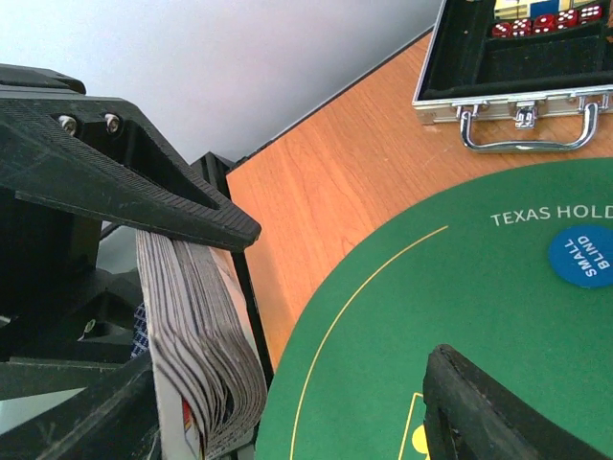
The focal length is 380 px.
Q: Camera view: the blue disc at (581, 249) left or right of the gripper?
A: right
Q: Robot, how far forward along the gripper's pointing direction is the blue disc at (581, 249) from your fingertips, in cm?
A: 16.9 cm
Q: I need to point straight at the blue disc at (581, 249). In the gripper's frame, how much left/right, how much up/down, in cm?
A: 20.0 cm to the right / 6.8 cm down
